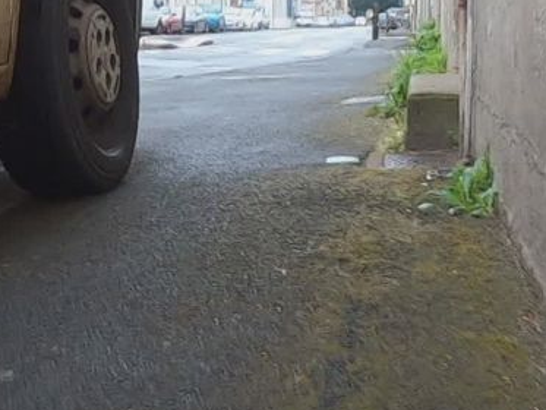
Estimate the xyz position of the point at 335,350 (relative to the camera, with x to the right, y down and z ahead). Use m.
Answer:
(0.15, 0.35, 2.62)

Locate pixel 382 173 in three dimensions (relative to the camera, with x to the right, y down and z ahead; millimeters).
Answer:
(473, -136, 4636)

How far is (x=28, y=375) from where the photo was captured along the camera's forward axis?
2543mm

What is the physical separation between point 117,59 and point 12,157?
664mm

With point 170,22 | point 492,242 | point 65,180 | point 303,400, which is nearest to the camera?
point 303,400

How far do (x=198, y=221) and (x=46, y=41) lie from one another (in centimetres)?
83

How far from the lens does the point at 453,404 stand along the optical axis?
2.33m

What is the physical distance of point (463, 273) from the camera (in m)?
3.16

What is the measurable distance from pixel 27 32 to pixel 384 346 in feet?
5.96

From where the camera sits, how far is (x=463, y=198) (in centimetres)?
395

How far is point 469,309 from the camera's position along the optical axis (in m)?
2.86

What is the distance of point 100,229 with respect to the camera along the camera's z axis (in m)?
3.77

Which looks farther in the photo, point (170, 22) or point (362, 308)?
point (170, 22)

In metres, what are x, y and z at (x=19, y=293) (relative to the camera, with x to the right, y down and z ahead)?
(-0.73, 0.25, 3.11)

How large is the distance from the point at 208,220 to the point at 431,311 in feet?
4.03

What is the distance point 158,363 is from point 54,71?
153cm

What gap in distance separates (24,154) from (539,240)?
78.7 inches

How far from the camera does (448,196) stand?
401 centimetres

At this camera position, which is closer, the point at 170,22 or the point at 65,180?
the point at 65,180

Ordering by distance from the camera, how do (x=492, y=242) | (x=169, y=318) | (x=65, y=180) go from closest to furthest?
(x=169, y=318) → (x=492, y=242) → (x=65, y=180)

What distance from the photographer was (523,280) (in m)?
3.02

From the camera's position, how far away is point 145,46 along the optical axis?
1090 inches
